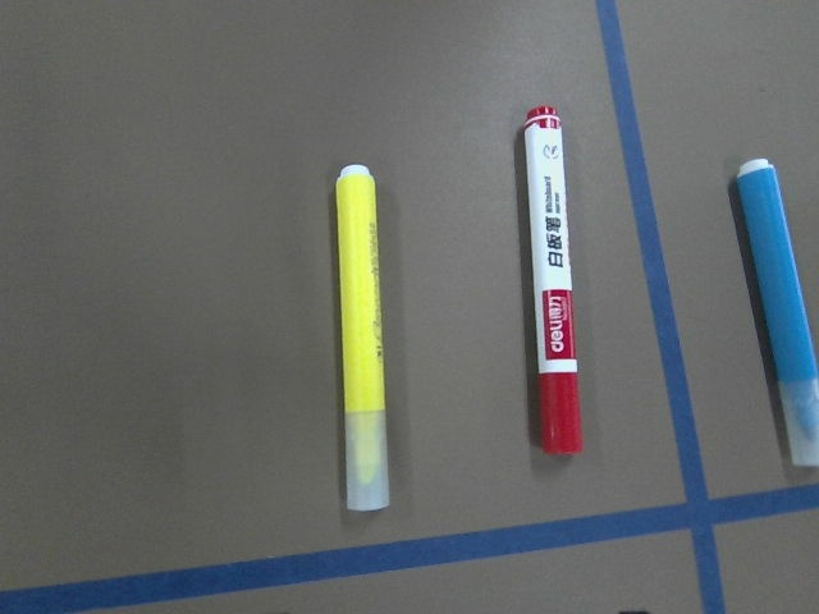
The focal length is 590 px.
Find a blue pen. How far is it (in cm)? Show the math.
Pixel: (786, 316)
Endpoints: (754, 160), (815, 465)
Apparent size = sqrt((815 - 754)**2 + (465 - 160)**2) = 311 px
Actual size ~ 13.4 cm
Distance from the camera = focal length * actual size / apparent size = 590 * 13.4 / 311 = 25.4 cm
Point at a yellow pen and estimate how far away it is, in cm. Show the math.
Pixel: (362, 348)
Endpoints: (356, 165), (368, 509)
Apparent size = sqrt((368 - 356)**2 + (509 - 165)**2) = 344 px
Actual size ~ 13.3 cm
Distance from the camera = focal length * actual size / apparent size = 590 * 13.3 / 344 = 22.8 cm
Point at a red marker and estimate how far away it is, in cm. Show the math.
Pixel: (541, 131)
Endpoints: (540, 106), (563, 453)
Apparent size = sqrt((563 - 540)**2 + (453 - 106)**2) = 348 px
Actual size ~ 14.5 cm
Distance from the camera = focal length * actual size / apparent size = 590 * 14.5 / 348 = 24.6 cm
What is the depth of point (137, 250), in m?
0.23
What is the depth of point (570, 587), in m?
0.24
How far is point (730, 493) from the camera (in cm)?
25.0
